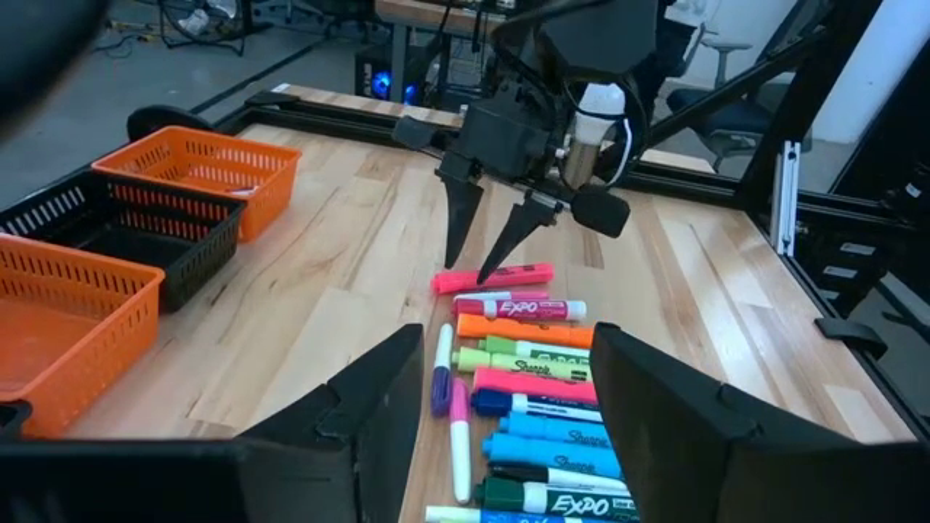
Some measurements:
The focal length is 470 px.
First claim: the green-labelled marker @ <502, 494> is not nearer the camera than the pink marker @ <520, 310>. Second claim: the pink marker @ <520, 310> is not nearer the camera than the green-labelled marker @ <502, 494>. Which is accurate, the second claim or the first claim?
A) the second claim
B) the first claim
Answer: A) the second claim
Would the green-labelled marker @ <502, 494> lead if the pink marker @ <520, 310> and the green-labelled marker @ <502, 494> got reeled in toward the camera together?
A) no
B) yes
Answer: B) yes
